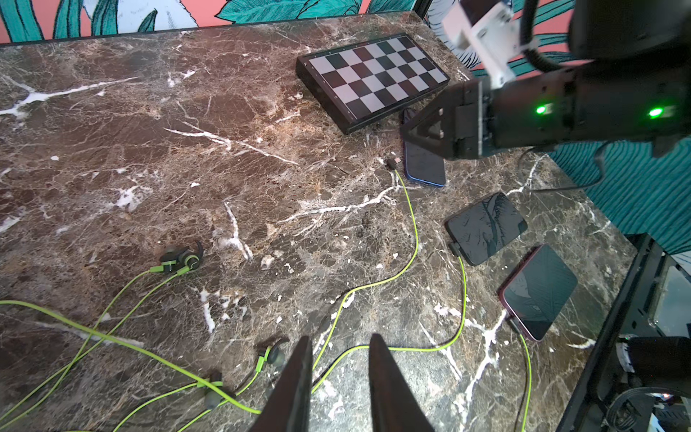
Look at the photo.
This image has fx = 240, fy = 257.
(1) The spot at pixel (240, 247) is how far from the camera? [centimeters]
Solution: Depth: 27.0 cm.
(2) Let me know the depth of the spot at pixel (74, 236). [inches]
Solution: Depth: 9.1 in.
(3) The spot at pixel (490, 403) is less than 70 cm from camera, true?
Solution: yes
